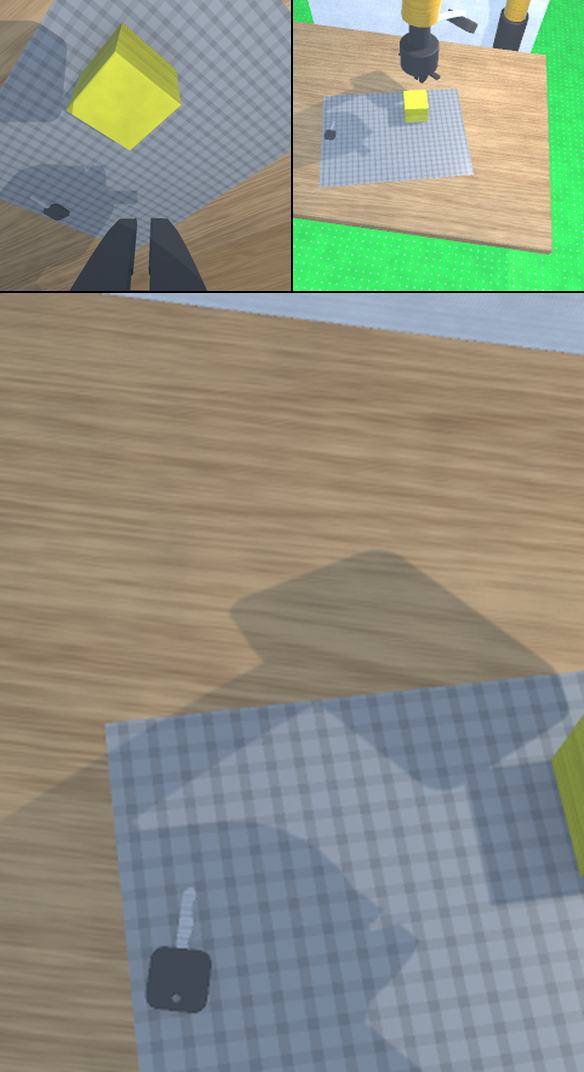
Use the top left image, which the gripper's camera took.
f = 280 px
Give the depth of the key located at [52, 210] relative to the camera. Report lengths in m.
~0.371 meters

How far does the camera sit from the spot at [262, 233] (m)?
~0.609 meters

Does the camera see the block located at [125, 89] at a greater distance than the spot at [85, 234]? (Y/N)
N

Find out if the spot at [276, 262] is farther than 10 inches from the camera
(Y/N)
Y

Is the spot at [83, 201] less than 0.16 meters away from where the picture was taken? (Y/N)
N

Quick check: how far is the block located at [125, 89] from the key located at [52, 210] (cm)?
~23.9 centimeters

